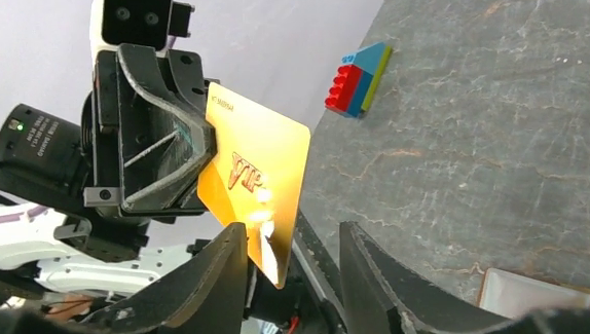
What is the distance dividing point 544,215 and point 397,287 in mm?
288

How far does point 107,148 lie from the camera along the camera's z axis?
264mm

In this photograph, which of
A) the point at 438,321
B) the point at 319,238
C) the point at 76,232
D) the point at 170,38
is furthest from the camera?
the point at 319,238

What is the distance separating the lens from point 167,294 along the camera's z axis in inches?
3.32

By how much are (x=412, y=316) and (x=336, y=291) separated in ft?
1.517

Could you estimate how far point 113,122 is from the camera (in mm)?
252

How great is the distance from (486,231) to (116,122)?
0.293m

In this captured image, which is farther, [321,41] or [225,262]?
[321,41]

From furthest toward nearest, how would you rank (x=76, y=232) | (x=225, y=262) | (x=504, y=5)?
(x=504, y=5), (x=76, y=232), (x=225, y=262)

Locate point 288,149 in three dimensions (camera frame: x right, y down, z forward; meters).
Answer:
(-0.002, -0.006, 0.146)

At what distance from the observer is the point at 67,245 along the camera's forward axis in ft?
1.249

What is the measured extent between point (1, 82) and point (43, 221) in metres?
0.354

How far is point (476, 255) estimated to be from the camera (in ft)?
1.187

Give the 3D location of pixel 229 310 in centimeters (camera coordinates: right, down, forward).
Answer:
(-1.6, 3.5, 10.6)

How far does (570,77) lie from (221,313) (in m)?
0.362

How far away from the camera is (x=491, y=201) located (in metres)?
0.369

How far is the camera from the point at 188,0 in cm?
68.8

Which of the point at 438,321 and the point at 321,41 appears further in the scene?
the point at 321,41

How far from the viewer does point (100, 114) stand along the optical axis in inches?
9.87

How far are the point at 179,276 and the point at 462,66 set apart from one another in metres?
0.450

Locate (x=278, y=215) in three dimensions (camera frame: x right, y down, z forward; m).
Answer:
(-0.006, 0.016, 0.148)

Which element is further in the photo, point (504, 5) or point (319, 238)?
point (319, 238)

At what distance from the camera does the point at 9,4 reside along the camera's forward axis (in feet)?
2.054
